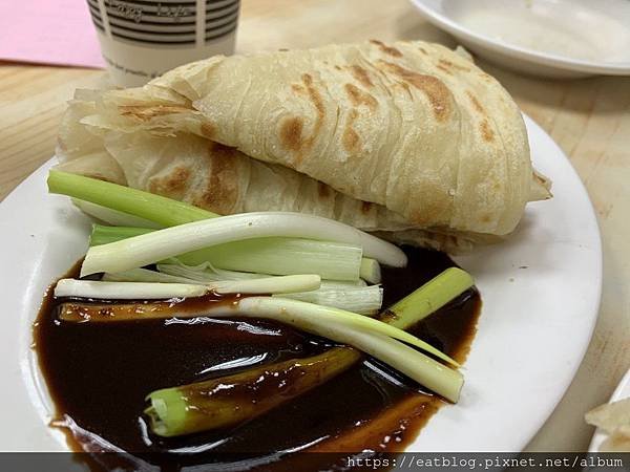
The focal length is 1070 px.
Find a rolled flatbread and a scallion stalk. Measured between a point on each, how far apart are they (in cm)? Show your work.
Rolled flatbread: at (322, 142), depth ≈ 35.0 cm
Scallion stalk: at (229, 234), depth ≈ 34.4 cm
Gap in the image plane ≈ 4.3 cm
Depth gap = 35.0 − 34.4 = 0.6 cm
Straight-line distance = √(gap in the image plane² + depth gap²) = √(4.3² + 0.6²) = 4.3 cm
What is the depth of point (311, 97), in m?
0.356
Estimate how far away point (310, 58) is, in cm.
37.9
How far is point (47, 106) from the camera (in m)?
0.449
